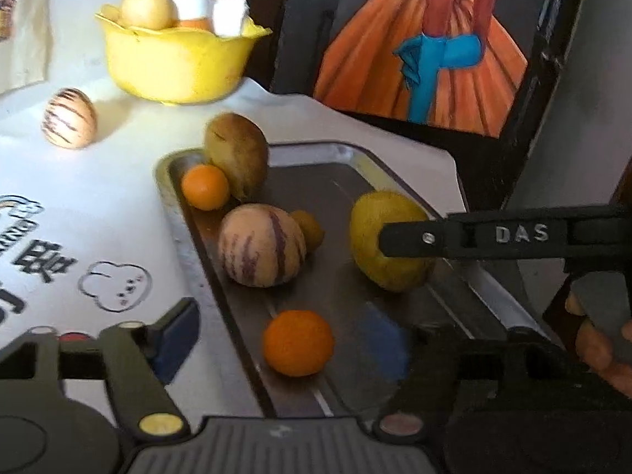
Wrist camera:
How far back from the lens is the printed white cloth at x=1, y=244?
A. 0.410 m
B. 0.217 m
B
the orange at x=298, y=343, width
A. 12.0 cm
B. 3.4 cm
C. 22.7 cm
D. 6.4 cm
B
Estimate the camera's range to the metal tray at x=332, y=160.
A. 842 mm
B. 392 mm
B
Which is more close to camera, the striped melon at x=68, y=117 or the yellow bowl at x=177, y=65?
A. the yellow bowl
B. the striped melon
B
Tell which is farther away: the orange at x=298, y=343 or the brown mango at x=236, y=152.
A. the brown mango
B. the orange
A
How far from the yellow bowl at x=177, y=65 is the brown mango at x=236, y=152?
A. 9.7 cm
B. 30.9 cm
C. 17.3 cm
C
